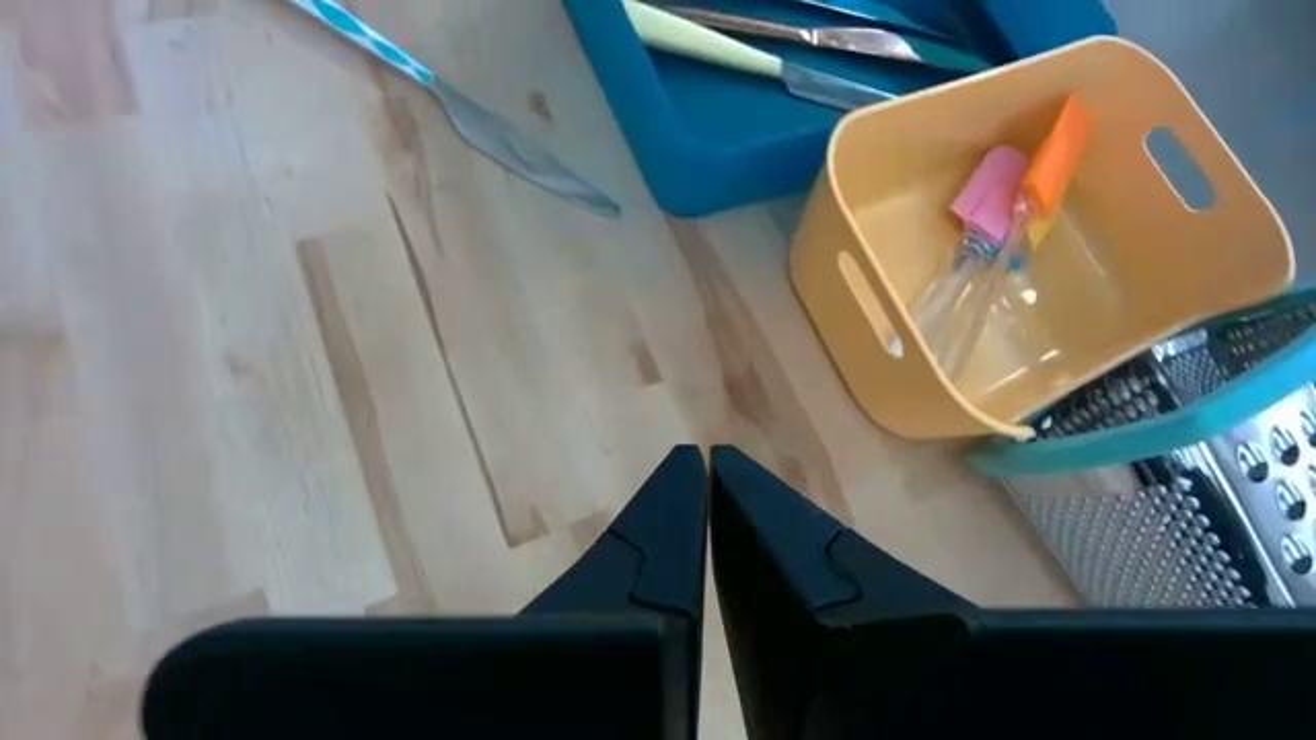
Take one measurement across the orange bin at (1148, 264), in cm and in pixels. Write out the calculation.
True size ≈ 21.2 cm
Edges: (824, 342), (1206, 122)
Size in pixels = √((1206 - 824)² + (342 - 122)²) = 441 px
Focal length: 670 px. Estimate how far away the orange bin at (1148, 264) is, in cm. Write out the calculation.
Depth = focal length · true size / size in pixels = 670 · 21.2 / 441 = 32.2 cm
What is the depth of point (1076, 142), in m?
0.343
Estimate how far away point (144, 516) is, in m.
0.244
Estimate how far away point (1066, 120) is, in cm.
33.7
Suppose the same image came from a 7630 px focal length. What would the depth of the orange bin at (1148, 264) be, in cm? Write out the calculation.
Depth = focal length · true size / size in pixels = 7630 · 21.2 / 441 = 366.8 cm
